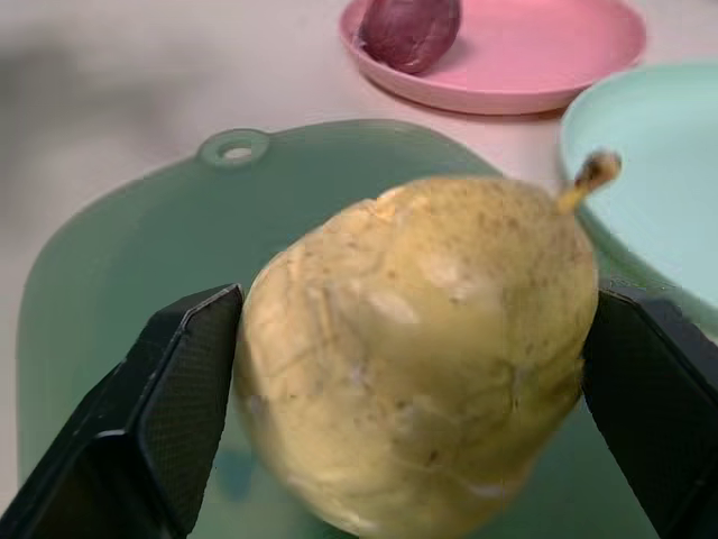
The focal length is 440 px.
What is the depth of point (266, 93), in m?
0.278
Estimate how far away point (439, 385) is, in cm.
6.6
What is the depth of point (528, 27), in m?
0.317
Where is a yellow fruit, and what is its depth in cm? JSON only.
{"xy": [410, 341], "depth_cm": 6.5}
